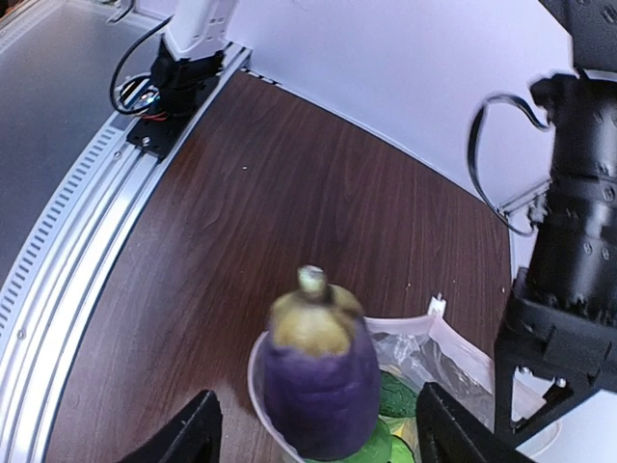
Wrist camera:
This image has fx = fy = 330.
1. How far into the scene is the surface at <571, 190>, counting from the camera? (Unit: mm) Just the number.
114
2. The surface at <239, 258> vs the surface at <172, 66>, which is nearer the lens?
surface at <172, 66>
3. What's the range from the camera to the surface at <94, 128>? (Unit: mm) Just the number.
398
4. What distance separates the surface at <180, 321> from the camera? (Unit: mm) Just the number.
359
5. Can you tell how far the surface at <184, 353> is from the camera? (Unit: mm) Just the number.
346
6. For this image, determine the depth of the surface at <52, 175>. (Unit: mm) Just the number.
349
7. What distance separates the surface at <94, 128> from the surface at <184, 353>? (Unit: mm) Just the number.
348
